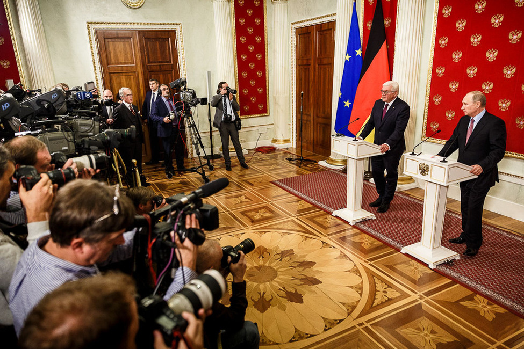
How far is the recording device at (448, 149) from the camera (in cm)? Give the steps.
Opposite edges: (457, 133), (445, 162)
Real size ~ 27.9 cm
Size in the image = sqrt((457 - 445)**2 + (162 - 133)**2) = 31 px
Focal length ~ 360 px
Distance = focal length * real size / size in the image = 360 * 27.9 / 31 = 324.0 cm
